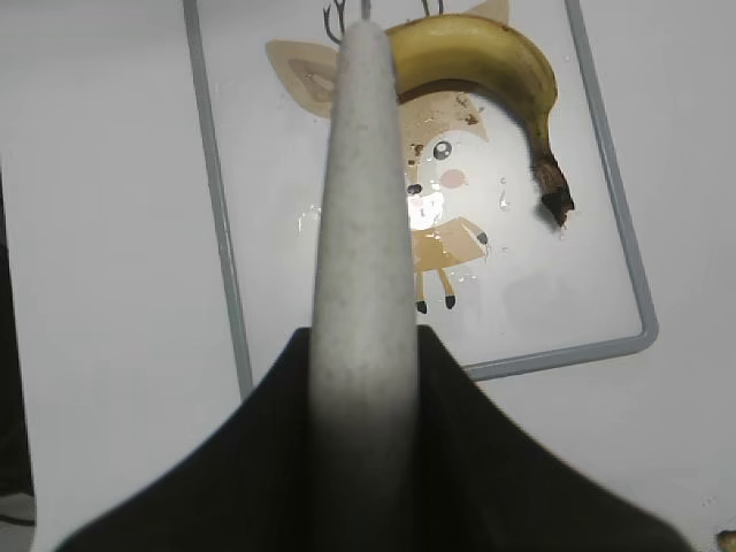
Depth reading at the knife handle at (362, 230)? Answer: approximately 4.0 inches
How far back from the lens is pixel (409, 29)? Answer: approximately 11.5 inches
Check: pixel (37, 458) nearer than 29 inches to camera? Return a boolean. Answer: true
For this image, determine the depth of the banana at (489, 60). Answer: approximately 11.6 inches
